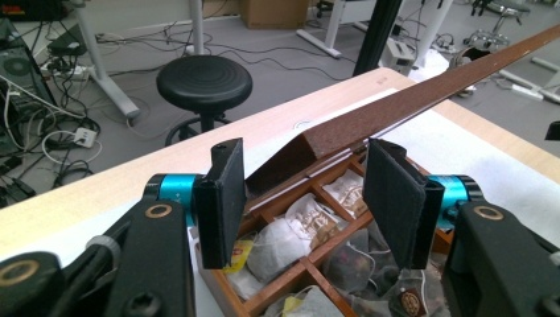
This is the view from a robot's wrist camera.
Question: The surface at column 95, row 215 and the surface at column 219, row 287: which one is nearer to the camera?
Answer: surface at column 219, row 287

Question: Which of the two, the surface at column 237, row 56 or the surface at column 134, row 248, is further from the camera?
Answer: surface at column 237, row 56

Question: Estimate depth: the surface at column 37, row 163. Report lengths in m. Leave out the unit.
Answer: 1.16

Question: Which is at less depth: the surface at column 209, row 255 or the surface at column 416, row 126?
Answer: surface at column 209, row 255

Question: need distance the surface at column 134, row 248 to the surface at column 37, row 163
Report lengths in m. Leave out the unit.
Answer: 1.47

